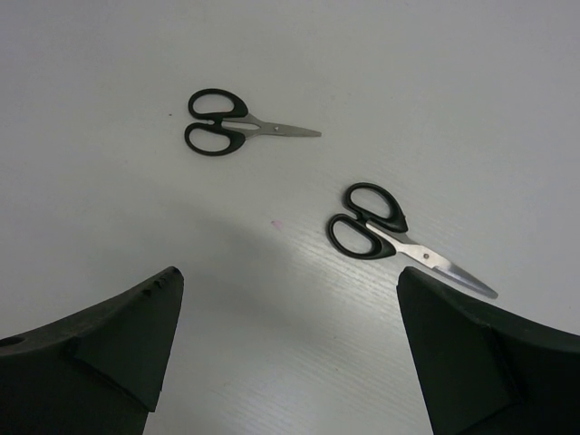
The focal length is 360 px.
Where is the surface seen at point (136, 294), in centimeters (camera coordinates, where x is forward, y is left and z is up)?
(10.9, 4.9, -2.3)

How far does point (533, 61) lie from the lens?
0.326 meters

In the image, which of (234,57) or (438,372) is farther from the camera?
(234,57)

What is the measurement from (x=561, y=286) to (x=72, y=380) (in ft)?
1.185

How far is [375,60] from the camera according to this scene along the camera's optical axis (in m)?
0.321

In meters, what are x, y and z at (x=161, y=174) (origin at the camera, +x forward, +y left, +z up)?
(0.303, 0.113, 0.039)

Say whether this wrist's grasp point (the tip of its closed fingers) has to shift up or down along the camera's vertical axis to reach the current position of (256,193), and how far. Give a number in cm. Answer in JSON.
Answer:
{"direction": "up", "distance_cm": 4.6}

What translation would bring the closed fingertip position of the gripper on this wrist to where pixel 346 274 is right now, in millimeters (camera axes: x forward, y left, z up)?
(151, -46, -22)

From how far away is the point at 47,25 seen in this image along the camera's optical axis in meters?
0.313

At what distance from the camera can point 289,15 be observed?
0.322 meters

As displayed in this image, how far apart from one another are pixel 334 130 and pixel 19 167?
0.892ft

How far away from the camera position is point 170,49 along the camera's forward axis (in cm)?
31.5

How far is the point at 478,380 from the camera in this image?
0.084 meters

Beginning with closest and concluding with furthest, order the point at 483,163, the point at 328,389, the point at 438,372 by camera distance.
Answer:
the point at 438,372, the point at 328,389, the point at 483,163

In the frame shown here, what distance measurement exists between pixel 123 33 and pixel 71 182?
141mm

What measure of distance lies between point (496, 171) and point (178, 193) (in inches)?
10.96

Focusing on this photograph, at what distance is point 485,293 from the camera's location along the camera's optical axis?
0.987 ft

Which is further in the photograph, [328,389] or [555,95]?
[555,95]

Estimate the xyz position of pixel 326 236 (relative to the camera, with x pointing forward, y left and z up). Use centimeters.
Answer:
(30.2, -2.7, -1.4)

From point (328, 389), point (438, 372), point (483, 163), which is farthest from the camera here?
point (483, 163)

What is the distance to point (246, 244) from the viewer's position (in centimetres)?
30.0

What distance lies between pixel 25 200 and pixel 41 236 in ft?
0.112

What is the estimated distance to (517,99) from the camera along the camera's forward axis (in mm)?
321

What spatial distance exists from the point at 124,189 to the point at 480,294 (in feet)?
1.036

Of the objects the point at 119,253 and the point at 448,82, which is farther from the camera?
the point at 448,82

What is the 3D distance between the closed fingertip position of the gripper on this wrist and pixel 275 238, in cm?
15.3

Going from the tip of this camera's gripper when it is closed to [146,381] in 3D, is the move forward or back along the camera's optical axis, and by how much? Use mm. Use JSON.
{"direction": "back", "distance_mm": 38}
